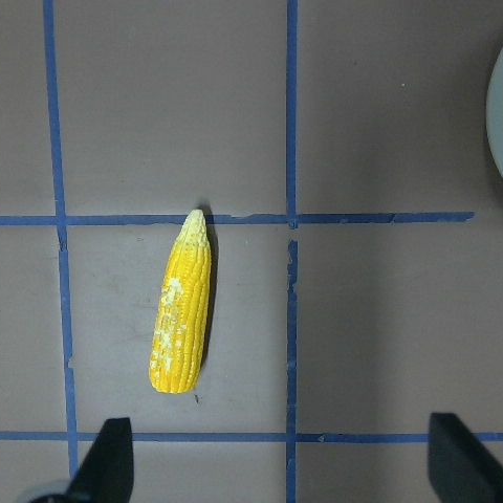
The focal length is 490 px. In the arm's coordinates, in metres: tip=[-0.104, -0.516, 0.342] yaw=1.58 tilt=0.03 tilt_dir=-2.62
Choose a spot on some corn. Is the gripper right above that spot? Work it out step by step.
Corn: at (176, 355)
Going straight down, the gripper lands at: (258, 279)
Gap right in the image ≈ -0.082 m
Gap up in the image ≈ -0.067 m
Image right, in the arm's axes = (cos(yaw), sin(yaw)) = (cos(1.58), sin(1.58)) = (-0.009, 1.000)
Image up, in the arm's axes = (-sin(yaw), cos(yaw)) = (-1.000, -0.009)
Move = gap right * image right + gap up * image up = -0.082 * (-0.009, 1.000) + (-0.067) * (-1.000, -0.009) = (0.068, -0.081) m
Target = tip + move = (-0.104, -0.516) + (0.068, -0.081) = (-0.036, -0.597) m
Length of the move = sqrt(0.068^2 + (-0.081)^2) = 0.106 m
Lined up (within 0.02 m)? 0.106 >= 0.02, so no
